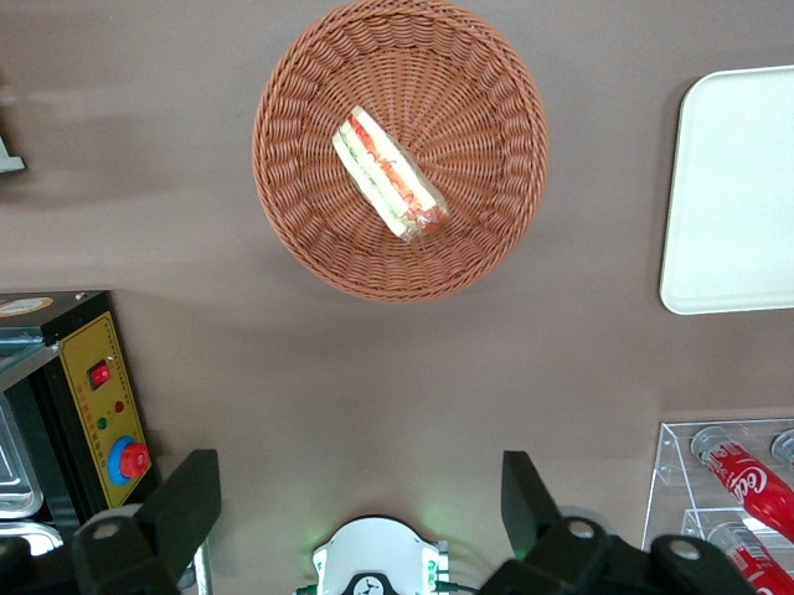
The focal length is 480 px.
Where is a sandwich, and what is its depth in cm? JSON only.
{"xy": [390, 176], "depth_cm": 43.9}
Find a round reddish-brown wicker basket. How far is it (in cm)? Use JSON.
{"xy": [304, 217], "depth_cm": 52.6}
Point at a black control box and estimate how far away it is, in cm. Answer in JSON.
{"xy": [92, 398], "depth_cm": 54.4}
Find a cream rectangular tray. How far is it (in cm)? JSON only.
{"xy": [732, 186], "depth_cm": 52.9}
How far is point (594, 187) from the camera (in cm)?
53.3
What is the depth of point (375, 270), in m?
0.54
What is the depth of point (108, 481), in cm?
56.5
